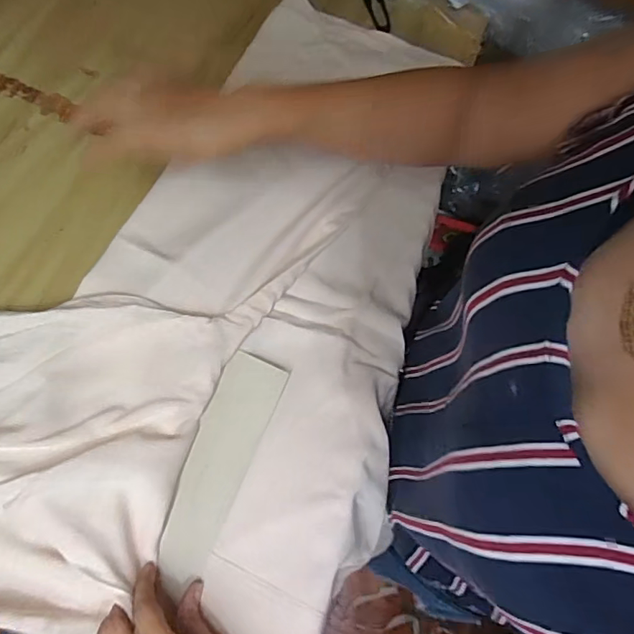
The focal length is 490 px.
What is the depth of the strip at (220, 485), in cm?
38.8
